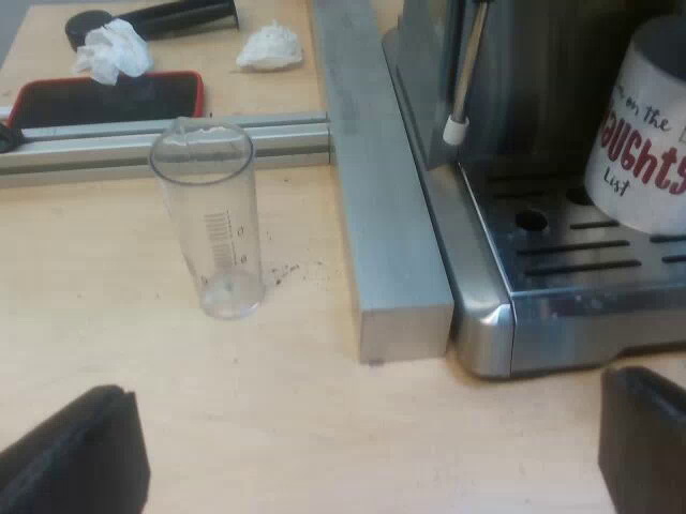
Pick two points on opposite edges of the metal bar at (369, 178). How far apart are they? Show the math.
True size: about 5.2 cm
Edge pixels: (339, 183), (417, 172)
Size in pixels = sqrt((417 - 339)^2 + (183 - 172)^2) = 79 px
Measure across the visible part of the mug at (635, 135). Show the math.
True size: about 10.8 cm
Edge pixels: (635, 34), (635, 229)
Size in pixels = 229 - 34 = 195 px
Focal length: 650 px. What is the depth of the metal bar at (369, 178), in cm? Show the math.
Distance = focal length * true size / size in pixels = 650 * 5.2 / 79 = 42.8 cm
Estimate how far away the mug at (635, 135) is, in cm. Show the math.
Distance = focal length * true size / size in pixels = 650 * 10.8 / 195 = 36.0 cm
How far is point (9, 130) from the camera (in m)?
0.472
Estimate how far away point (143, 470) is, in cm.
12.1
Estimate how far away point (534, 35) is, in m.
0.363
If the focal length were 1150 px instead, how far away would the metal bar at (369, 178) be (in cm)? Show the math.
Distance = focal length * true size / size in pixels = 1150 * 5.2 / 79 = 75.7 cm
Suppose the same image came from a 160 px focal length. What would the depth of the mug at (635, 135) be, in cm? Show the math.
Distance = focal length * true size / size in pixels = 160 * 10.8 / 195 = 8.9 cm
